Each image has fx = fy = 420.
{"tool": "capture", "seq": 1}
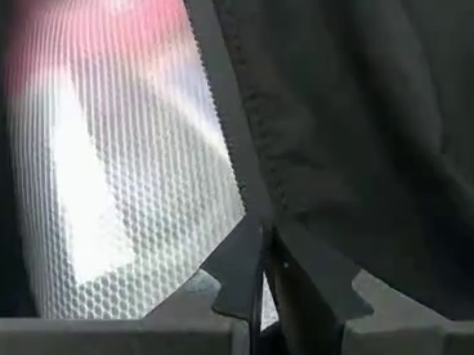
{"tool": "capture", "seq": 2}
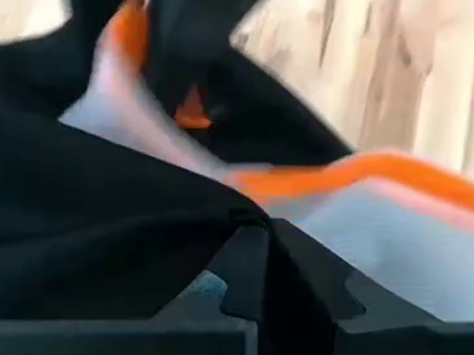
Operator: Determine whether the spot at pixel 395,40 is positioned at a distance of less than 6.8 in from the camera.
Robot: No
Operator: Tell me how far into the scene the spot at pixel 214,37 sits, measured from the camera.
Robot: 5.2 in
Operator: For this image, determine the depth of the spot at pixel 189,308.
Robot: 2.4 in
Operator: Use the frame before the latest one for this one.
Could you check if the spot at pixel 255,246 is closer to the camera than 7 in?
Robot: Yes
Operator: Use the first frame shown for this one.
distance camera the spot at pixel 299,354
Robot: 3.2 in
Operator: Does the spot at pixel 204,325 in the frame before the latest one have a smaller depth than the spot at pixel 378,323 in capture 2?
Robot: Yes
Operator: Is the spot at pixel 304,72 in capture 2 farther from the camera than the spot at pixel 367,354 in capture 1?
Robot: Yes
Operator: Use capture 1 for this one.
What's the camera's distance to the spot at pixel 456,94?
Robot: 7.1 in
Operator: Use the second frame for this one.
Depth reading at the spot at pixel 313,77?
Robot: 14.7 in
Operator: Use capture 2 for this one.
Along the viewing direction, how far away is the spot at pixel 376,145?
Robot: 14.6 in
